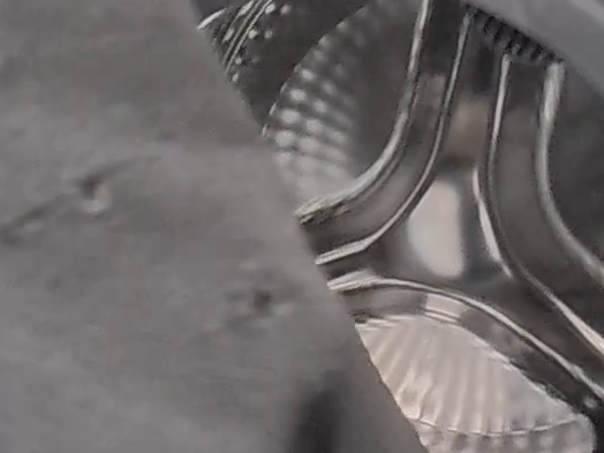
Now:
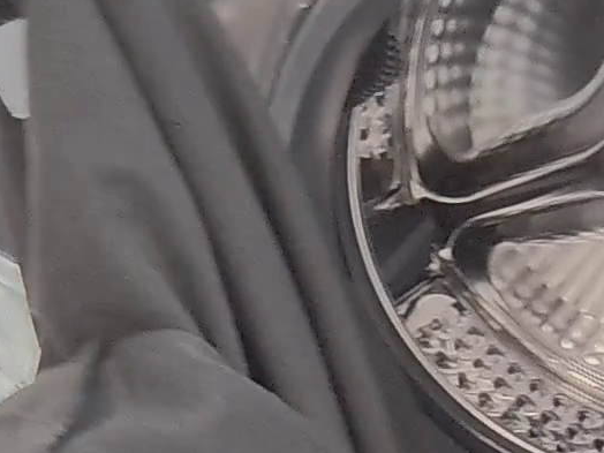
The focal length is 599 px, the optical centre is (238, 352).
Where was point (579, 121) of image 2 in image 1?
[361, 207]
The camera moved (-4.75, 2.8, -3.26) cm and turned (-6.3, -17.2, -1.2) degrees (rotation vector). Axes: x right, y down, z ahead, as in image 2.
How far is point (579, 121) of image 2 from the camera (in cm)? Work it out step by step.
Match in image 1: (361, 207)
Lens distortion: too large to triangulate
Depth ≈ 42.4 cm
